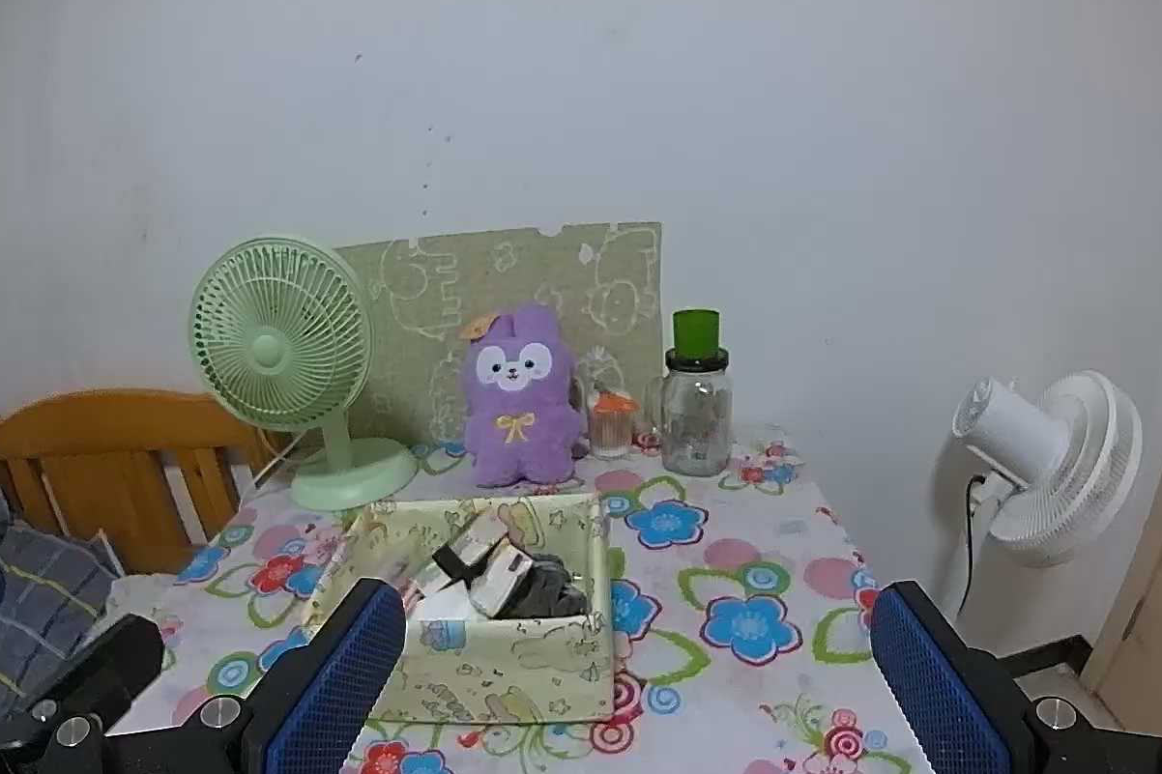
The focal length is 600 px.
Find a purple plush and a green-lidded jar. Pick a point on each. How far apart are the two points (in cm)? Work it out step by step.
Purple plush: at (520, 431), depth ≈ 66.5 cm
Green-lidded jar: at (697, 387), depth ≈ 65.3 cm
Difference in the image plane ≈ 20.4 cm
Depth difference = 66.5 - 65.3 = 1.2 cm
Distance = √(difference in the image plane² + depth difference²) = √(20.4² + 1.2²) = 20.4 cm
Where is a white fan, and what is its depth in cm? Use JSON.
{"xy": [1062, 457], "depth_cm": 64.2}
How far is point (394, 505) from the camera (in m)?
0.451
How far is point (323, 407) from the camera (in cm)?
57.6
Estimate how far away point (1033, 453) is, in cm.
65.9
